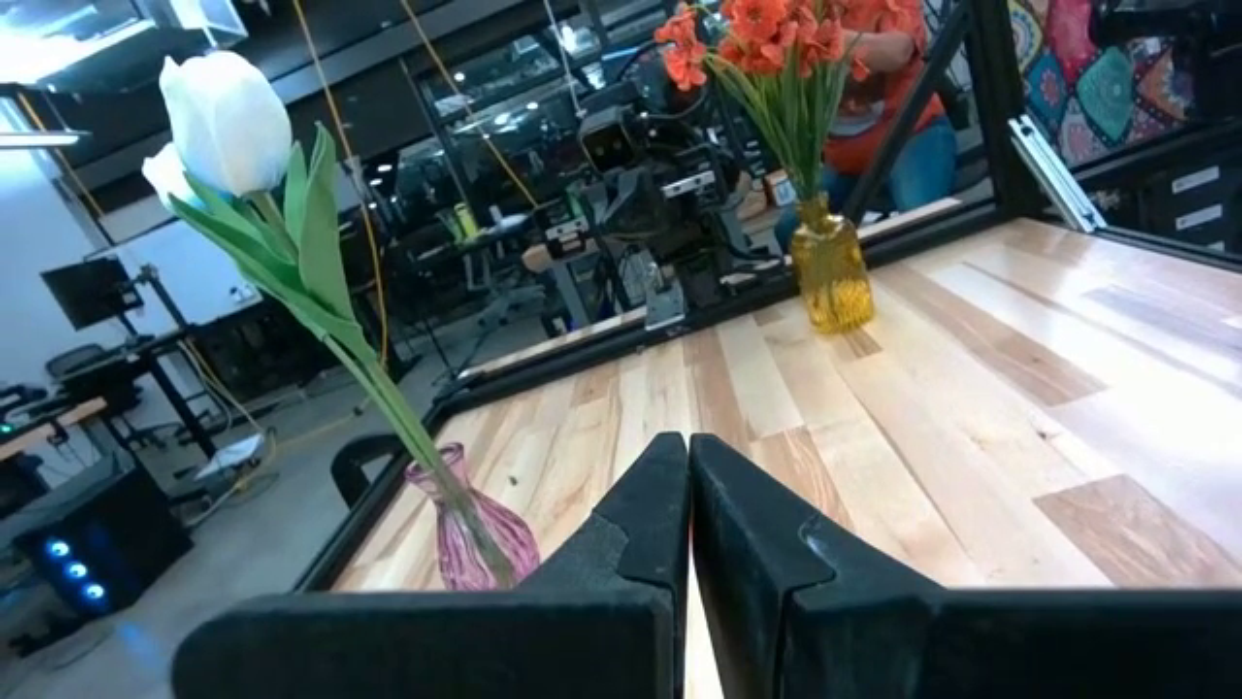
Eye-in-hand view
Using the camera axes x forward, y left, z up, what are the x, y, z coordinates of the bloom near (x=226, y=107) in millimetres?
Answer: (207, 134, 83)
